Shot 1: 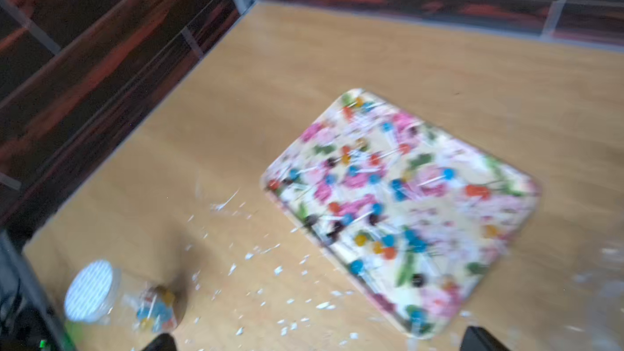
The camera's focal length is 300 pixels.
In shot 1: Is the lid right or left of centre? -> Left
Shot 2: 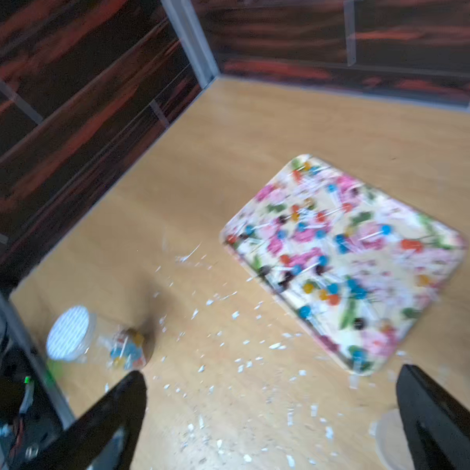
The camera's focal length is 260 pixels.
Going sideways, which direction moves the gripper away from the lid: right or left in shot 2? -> Right
